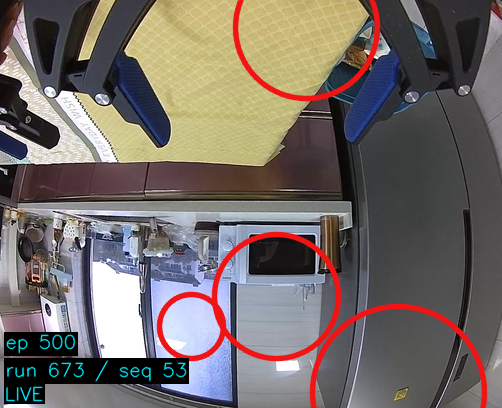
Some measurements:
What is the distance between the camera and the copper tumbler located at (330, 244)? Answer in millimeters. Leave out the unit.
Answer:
694
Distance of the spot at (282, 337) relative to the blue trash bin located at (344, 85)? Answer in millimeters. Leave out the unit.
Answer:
1265
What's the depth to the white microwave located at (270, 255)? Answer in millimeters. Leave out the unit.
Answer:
868
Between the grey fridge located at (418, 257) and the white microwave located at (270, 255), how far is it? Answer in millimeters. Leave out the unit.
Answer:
566
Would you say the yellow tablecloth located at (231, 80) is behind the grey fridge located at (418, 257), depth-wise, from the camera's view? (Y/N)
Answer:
N
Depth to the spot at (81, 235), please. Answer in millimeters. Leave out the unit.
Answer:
1460
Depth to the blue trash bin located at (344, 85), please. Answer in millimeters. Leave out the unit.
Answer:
321
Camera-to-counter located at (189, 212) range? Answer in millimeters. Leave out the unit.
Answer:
752
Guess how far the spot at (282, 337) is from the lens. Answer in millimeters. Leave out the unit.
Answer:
1100
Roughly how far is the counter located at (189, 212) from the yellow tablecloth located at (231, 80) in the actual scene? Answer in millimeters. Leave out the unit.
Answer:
575
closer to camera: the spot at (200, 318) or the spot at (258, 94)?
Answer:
spot at (258, 94)
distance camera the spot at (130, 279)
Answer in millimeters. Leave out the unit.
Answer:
1453
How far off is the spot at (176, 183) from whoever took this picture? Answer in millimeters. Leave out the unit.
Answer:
757
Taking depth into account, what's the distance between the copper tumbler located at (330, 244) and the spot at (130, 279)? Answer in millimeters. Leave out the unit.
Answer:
1508
